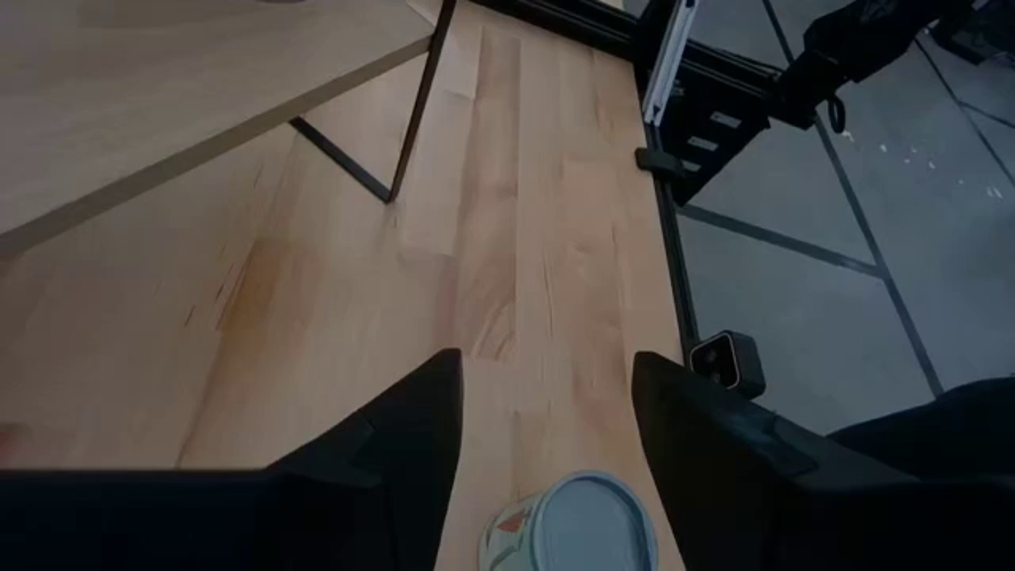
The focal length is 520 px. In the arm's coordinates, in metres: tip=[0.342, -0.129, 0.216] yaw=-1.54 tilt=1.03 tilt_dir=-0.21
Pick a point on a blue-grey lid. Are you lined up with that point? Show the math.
Blue-grey lid: pixel (593, 536)
Going straight down, the gripper lands at: (382, 550)
Gap right in the image ≈ 0.088 m
Gap up in the image ≈ 0.000 m
Image right, in the arm's axes = (cos(yaw), sin(yaw)) = (cos(-1.54), sin(-1.54)) = (0.031, -1.000)
Image up, in the arm's axes = (-sin(yaw), cos(yaw)) = (1.000, 0.031)
Move = gap right · image right + gap up · image up = 0.088 · (0.031, -1.000) + 0.000 · (1.000, 0.031) = (0.003, -0.088) m
New position = tip + move = (0.342, -0.129) + (0.003, -0.088) = (0.345, -0.217) m
Length of the move = √(0.003² + (-0.088)²) = 0.088 m
Lined up (within 0.02 m)? 0.088 ≥ 0.02, so no
